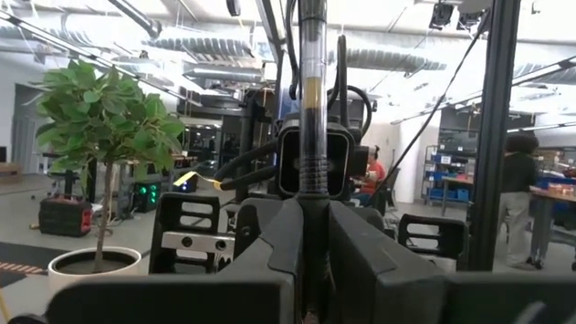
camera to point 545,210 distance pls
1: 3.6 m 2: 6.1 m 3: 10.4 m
1: 3.6 m
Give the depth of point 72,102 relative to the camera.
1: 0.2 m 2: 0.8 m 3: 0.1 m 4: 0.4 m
4: 0.4 m
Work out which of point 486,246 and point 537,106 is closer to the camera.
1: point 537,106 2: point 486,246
2: point 486,246
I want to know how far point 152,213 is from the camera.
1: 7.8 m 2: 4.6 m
2: 4.6 m
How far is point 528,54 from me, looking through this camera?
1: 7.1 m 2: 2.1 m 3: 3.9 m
3: 3.9 m
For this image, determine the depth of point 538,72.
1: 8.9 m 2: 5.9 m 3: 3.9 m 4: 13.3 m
3: 3.9 m
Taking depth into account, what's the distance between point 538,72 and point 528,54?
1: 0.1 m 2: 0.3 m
2: 0.3 m
